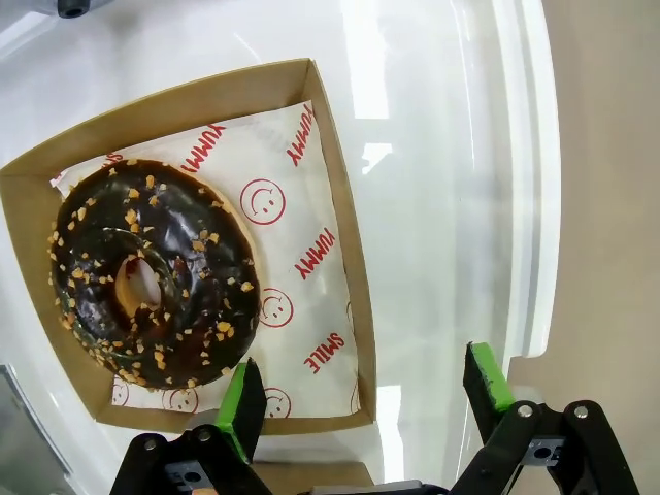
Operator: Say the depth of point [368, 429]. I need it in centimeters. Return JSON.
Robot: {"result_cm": 17.0}
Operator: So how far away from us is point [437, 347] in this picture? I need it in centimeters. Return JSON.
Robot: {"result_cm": 15.3}
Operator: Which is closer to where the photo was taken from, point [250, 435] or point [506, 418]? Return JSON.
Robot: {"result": "point [506, 418]"}
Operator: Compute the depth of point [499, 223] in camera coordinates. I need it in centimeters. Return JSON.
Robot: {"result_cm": 12.6}
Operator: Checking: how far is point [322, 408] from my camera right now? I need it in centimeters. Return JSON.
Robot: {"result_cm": 15.2}
